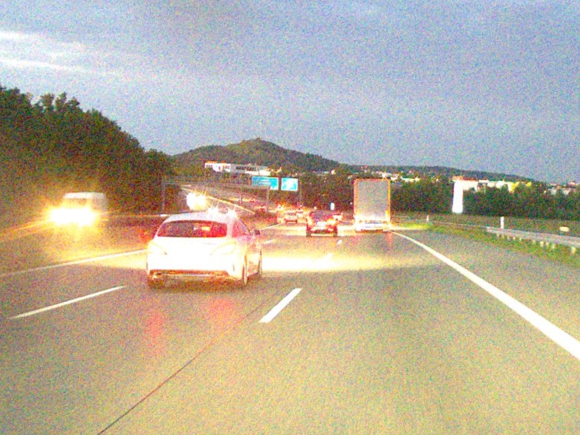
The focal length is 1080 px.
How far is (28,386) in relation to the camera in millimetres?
9623

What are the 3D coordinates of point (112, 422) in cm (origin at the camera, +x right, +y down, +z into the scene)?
(-127, 141, 800)

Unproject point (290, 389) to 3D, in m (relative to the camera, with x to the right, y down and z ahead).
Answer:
(0.00, 1.40, 9.36)

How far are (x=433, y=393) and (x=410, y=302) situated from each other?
9.27m

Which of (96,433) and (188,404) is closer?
(96,433)

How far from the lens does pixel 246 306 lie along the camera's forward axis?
56.8 ft

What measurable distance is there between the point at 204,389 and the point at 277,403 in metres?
0.95

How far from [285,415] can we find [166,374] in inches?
90.9

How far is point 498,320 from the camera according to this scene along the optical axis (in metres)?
15.1

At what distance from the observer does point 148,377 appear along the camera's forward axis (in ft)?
33.3

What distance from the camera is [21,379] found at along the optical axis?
998 centimetres

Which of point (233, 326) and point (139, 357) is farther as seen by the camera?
point (233, 326)

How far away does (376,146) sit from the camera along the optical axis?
255ft

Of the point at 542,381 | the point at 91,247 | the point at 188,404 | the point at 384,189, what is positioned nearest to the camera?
the point at 188,404

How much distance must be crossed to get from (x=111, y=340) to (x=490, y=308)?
6.63 metres

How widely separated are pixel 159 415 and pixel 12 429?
105 centimetres

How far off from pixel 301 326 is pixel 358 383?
460 centimetres

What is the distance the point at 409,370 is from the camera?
33.9ft

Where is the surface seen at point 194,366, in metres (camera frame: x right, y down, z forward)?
(-0.92, 1.39, 10.76)

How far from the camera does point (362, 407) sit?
8.49m

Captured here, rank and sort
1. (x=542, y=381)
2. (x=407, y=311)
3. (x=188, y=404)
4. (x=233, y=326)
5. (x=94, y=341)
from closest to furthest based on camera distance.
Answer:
(x=188, y=404) → (x=542, y=381) → (x=94, y=341) → (x=233, y=326) → (x=407, y=311)

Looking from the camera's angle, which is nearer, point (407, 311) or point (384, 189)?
point (407, 311)

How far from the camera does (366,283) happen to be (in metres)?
22.9
